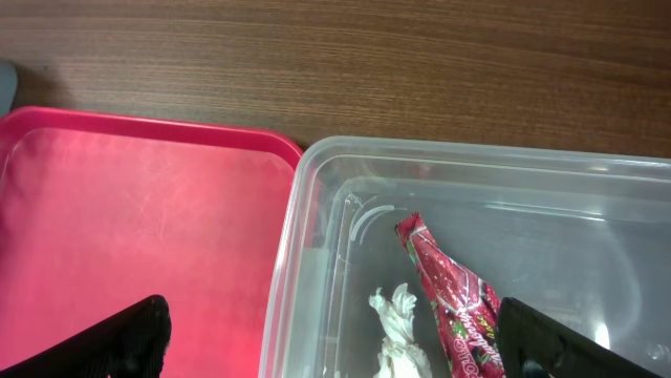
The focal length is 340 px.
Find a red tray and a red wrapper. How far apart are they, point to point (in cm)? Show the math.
Red tray: at (143, 200), depth ≈ 27.5 cm
Red wrapper: at (462, 297), depth ≈ 21.3 cm
Gap in the image plane ≈ 24.3 cm
Depth gap = 27.5 − 21.3 = 6.2 cm
Distance = √(gap in the image plane² + depth gap²) = √(24.3² + 6.2²) = 25.1 cm
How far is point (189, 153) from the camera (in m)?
0.274
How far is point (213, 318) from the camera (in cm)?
25.2
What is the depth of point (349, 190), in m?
0.244
